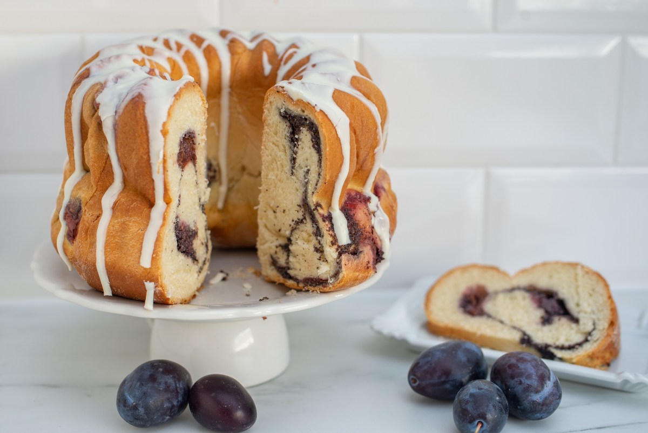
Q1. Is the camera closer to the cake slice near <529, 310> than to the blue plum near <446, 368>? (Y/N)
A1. N

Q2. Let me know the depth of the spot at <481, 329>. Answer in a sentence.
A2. The range from the camera to the spot at <481, 329> is 66.9 centimeters.

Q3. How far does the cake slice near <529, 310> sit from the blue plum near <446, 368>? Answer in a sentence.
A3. The vector from the blue plum near <446, 368> to the cake slice near <529, 310> has a length of 11.8 centimeters.

